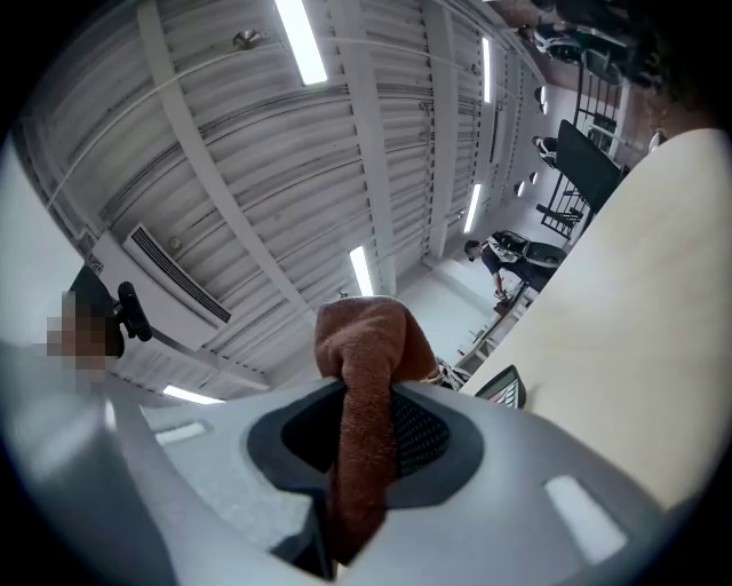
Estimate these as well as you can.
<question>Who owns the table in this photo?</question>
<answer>The photo can't show who owns the table.</answer>
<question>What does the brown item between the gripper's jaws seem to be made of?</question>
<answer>It seems to be made of soft, fuzzy fabric, like a towel.</answer>
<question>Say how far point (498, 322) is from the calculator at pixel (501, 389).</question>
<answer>1.90 metres</answer>
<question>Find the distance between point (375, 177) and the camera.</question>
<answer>2.06 metres</answer>
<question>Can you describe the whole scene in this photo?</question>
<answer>A wide fisheye view, tilted on its side, shows a gray gripper holding a brown cloth next to a pale tabletop. Behind it is a workshop-like room with a white ribbed ceiling, beams and bright tube-shaped lights. A person in dark clothing is working in the background.</answer>
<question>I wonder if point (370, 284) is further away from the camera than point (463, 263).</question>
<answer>no</answer>
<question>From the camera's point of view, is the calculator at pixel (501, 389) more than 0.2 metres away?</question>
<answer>yes</answer>
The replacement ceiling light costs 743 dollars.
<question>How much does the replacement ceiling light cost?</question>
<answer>743 dollars</answer>
